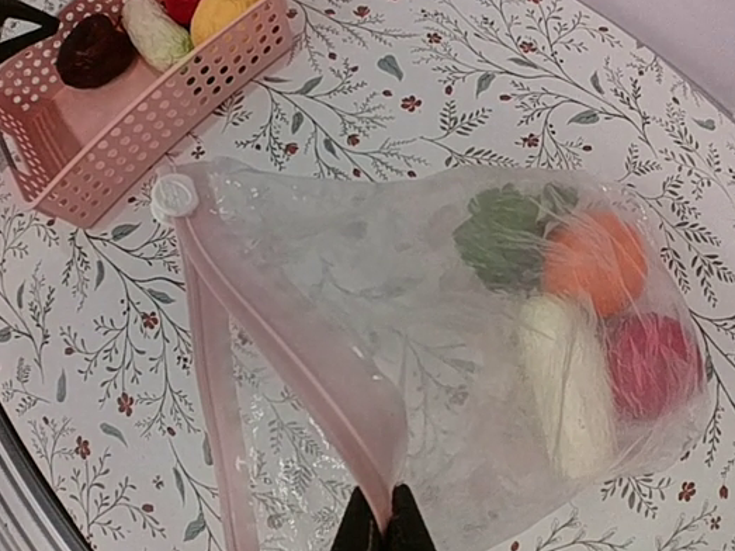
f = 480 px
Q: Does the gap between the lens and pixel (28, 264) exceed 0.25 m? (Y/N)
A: Y
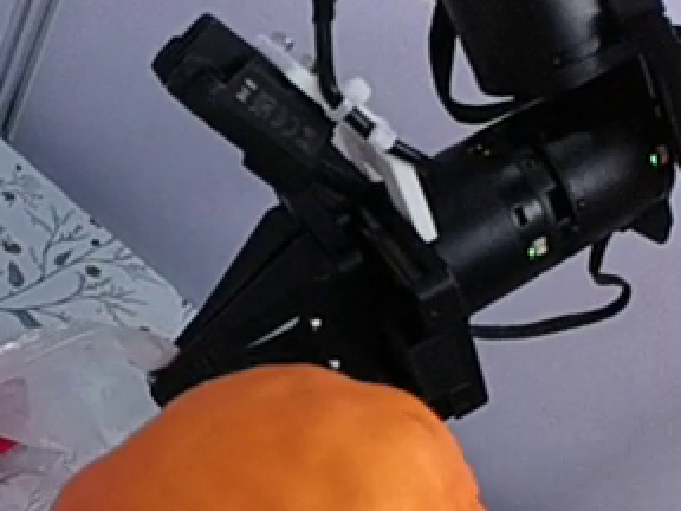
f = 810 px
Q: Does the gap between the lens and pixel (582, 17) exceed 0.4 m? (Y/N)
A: N
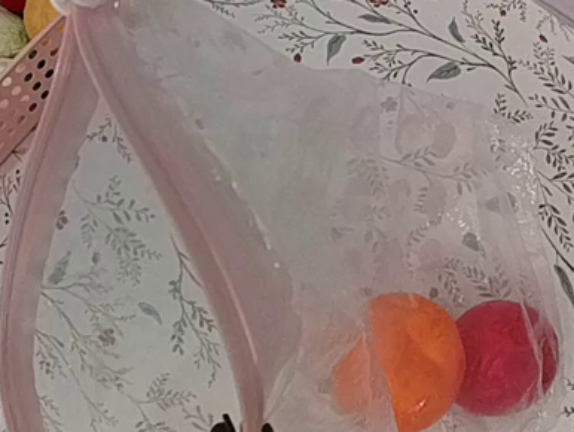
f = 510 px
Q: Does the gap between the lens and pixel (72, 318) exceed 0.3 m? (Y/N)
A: Y
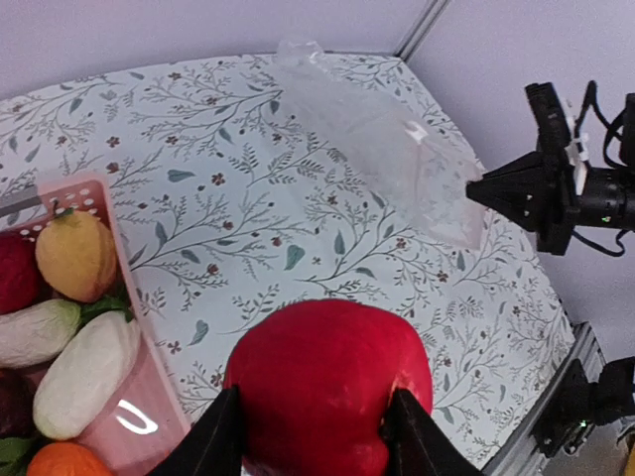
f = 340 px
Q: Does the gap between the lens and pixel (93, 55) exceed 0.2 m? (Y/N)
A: Y
